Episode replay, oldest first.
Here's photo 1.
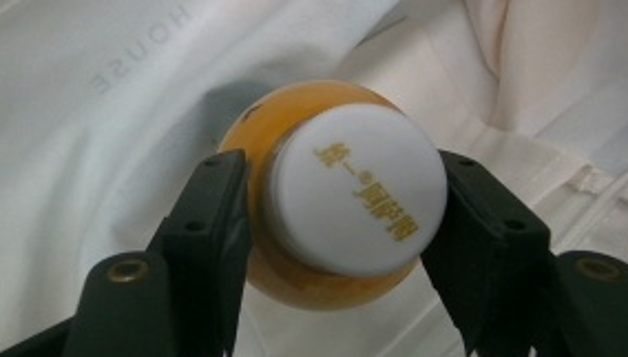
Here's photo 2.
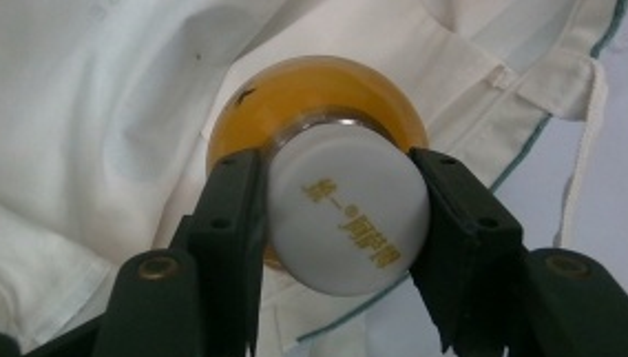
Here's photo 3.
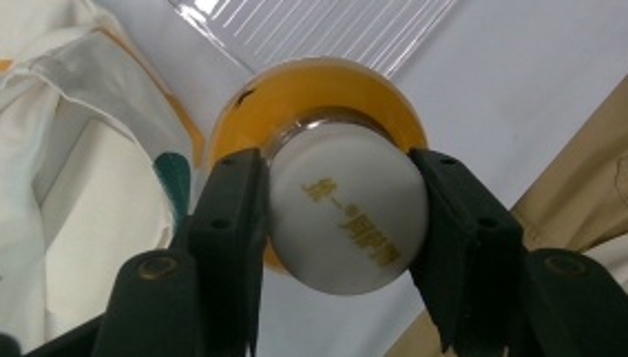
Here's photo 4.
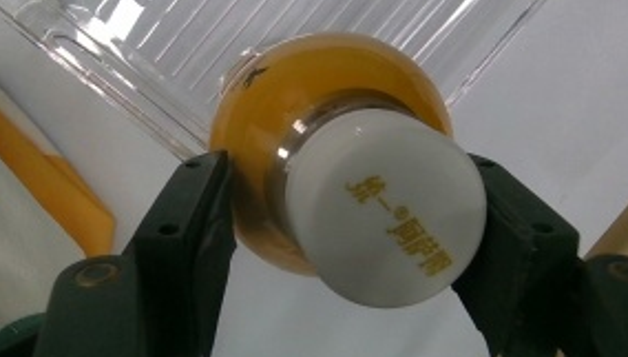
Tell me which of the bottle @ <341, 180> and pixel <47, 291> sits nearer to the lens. the bottle @ <341, 180>
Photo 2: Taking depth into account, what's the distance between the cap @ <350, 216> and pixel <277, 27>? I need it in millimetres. about 213 mm
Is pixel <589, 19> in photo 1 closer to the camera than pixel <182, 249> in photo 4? no
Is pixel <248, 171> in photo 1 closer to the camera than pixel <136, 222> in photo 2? yes
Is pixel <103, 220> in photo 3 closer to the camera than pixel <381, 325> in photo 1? no
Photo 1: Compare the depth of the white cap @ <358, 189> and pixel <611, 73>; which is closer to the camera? the white cap @ <358, 189>
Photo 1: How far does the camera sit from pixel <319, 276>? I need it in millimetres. about 95 mm
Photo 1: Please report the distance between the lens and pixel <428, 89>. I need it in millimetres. about 256 mm
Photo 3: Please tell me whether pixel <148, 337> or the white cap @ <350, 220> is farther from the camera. the white cap @ <350, 220>
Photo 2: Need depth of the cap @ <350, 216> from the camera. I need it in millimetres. about 91 mm
